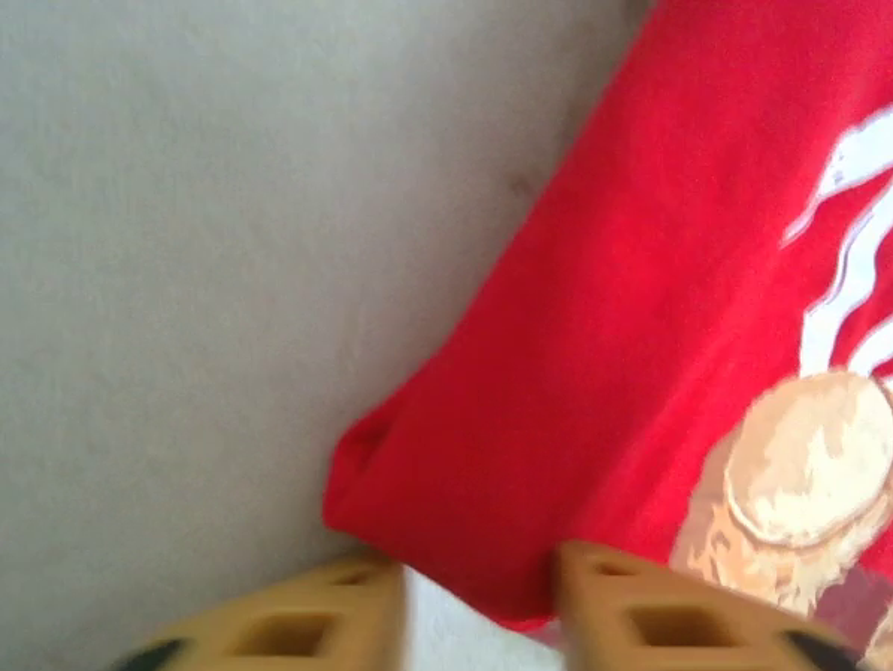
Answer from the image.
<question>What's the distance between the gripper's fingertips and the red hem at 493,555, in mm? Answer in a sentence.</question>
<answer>The separation between the fingertips and the red hem at 493,555 measures 11 mm.</answer>
